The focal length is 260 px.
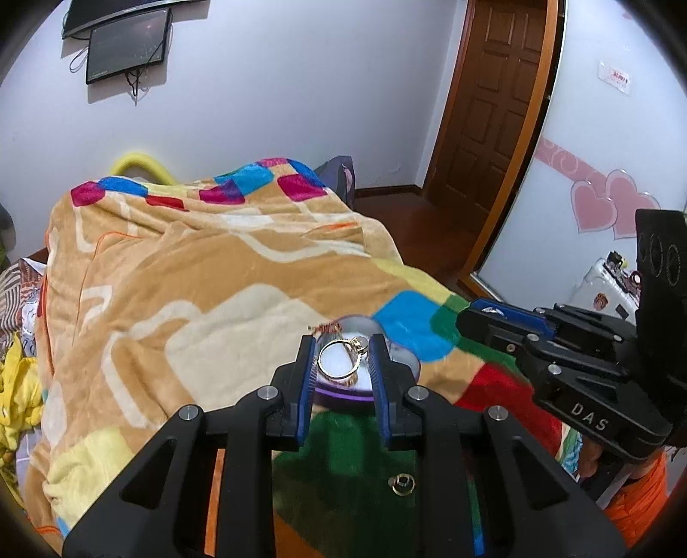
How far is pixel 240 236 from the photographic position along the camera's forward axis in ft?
1.17

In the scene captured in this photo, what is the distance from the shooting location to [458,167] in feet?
5.65

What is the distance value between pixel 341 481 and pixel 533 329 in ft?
0.57

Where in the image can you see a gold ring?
[338,364]

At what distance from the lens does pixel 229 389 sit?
211mm

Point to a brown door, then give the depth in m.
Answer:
(494, 107), 1.291 m

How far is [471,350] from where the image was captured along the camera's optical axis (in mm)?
274

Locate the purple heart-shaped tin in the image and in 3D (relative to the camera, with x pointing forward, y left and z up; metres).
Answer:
[341, 392], at (0.193, 0.002, -0.091)

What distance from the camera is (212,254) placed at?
30.9 cm

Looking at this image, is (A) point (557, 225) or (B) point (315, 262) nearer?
(B) point (315, 262)

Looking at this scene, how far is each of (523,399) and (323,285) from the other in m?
0.28

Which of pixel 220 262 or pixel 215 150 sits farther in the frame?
pixel 215 150

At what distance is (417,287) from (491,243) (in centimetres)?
96.8

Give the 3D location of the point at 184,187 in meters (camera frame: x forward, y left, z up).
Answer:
(0.609, 0.443, 0.248)

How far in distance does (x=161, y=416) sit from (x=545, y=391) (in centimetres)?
26.8

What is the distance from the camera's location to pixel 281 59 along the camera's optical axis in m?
0.96

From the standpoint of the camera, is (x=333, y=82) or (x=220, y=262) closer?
(x=220, y=262)

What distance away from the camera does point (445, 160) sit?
71.16 inches

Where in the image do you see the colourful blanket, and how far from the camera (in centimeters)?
(193, 301), 26.5 centimeters

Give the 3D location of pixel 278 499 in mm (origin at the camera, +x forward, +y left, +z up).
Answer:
(136, 47, -162)

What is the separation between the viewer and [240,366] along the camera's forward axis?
233mm
